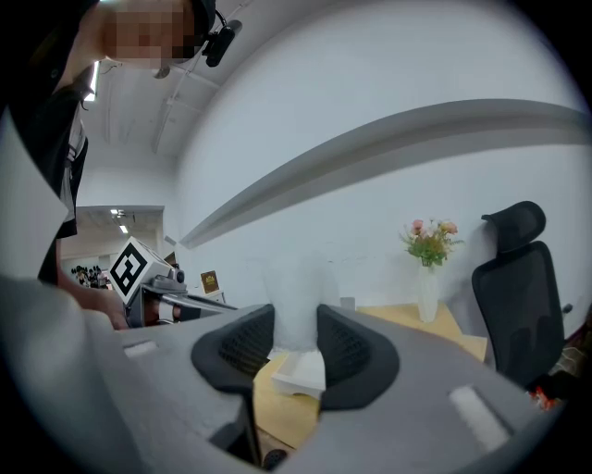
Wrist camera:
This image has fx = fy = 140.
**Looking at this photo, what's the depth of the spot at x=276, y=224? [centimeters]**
88.7

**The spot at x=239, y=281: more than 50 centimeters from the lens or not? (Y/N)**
Y

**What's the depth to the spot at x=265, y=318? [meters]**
0.095

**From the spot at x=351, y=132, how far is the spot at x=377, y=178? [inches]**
9.2

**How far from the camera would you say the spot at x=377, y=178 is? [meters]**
0.566

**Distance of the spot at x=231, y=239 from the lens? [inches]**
45.7

